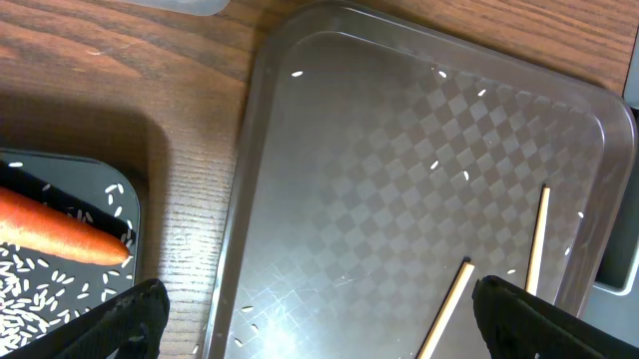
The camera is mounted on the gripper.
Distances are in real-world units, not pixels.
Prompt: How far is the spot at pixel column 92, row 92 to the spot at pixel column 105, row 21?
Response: Approx. 3.9 cm.

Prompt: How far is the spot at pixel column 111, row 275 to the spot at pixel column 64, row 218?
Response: Approx. 4.5 cm.

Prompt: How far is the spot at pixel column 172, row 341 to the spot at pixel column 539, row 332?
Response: Approx. 22.1 cm.

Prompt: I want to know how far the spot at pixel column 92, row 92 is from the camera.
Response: Approx. 18.1 cm.

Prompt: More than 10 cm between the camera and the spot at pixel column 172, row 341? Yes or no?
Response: Yes.

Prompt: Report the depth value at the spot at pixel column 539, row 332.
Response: Approx. 6.9 cm.

